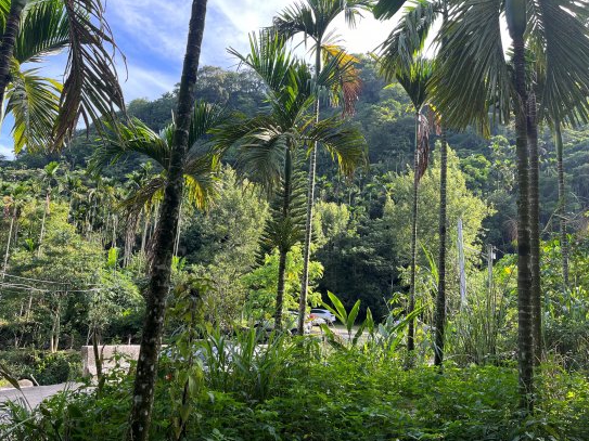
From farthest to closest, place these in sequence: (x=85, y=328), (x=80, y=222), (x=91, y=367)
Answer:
(x=80, y=222) > (x=85, y=328) > (x=91, y=367)

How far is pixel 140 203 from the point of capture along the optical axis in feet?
23.2

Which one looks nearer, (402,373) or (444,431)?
(444,431)

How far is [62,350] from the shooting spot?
19254mm

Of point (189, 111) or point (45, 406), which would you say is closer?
point (189, 111)

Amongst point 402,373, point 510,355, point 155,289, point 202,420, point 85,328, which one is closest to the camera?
point 155,289

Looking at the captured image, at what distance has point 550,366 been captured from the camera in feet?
11.8

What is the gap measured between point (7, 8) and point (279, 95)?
10.6 feet

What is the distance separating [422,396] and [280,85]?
4.40m

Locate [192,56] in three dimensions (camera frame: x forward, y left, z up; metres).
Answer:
(2.56, 0.56, 0.90)

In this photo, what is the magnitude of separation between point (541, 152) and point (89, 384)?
4338cm

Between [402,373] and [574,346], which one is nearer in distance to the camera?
[402,373]

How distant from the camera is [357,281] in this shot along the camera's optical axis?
33.7 meters

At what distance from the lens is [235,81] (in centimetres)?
4637

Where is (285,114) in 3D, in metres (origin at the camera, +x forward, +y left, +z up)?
(6.28, 0.12, 1.44)

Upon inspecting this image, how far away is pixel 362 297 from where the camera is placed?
1326 inches

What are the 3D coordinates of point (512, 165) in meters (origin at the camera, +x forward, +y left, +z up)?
(37.74, -17.59, 4.46)

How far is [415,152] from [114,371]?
6874mm

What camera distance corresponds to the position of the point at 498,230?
3385 centimetres

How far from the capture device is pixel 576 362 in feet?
18.0

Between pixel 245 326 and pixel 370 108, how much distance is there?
1662 inches

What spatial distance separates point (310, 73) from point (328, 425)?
484 centimetres

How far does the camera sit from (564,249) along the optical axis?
667 centimetres
